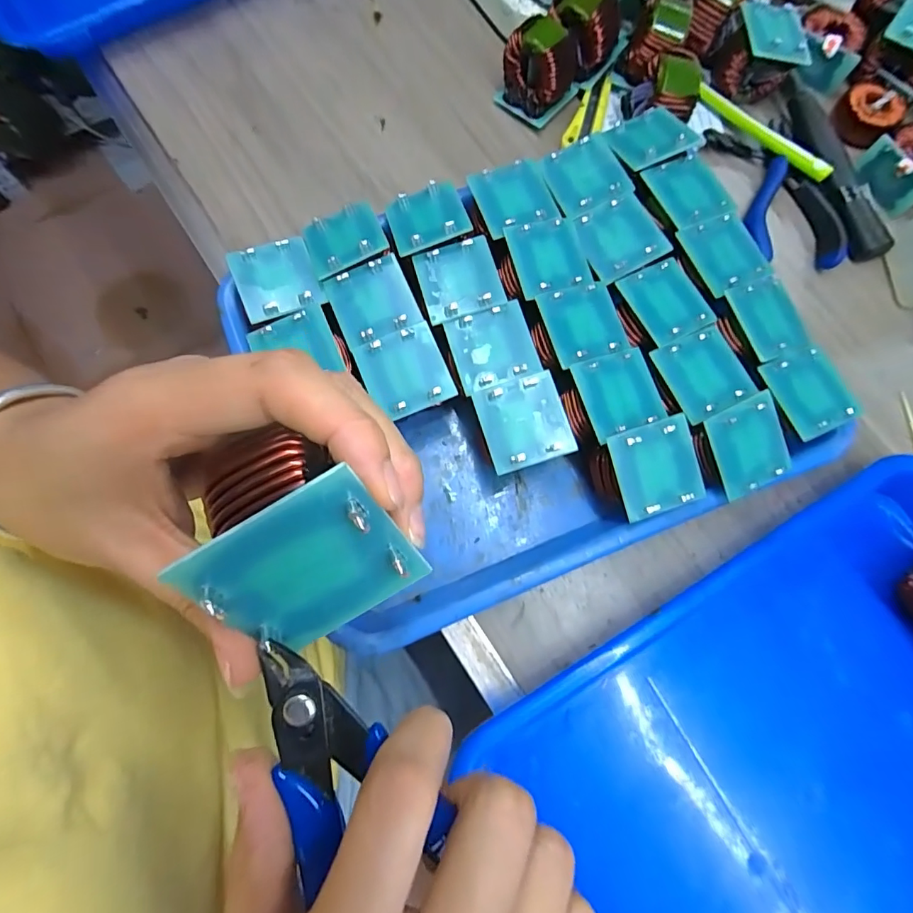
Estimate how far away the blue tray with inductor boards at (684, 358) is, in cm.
28.5
